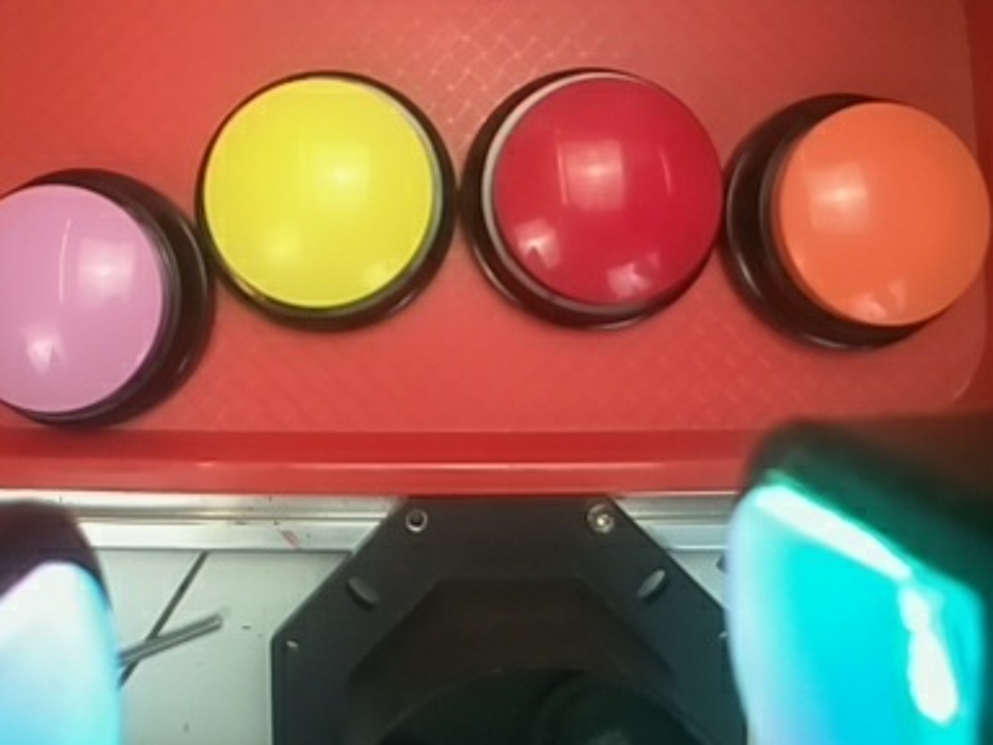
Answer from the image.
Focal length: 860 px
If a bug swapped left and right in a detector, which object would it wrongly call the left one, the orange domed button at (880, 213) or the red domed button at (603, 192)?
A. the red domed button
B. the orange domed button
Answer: B
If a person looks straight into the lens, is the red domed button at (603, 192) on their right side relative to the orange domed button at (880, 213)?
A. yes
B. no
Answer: A
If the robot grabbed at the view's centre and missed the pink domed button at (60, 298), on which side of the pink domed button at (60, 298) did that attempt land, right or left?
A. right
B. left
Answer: A
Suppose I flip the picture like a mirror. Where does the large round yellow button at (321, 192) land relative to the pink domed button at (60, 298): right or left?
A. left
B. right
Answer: A
